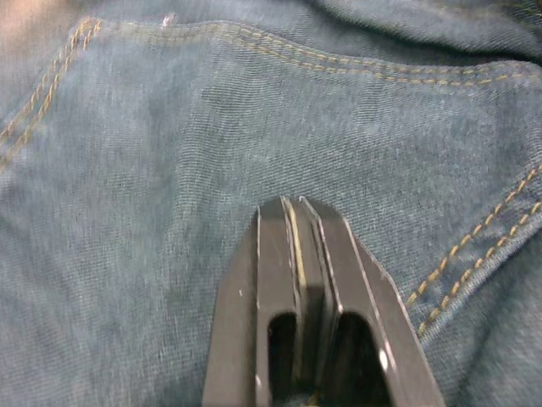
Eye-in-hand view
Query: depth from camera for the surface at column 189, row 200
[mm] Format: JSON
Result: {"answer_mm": 97}
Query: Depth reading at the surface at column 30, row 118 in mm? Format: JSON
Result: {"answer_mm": 117}
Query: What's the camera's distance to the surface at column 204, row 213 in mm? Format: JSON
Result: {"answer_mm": 96}
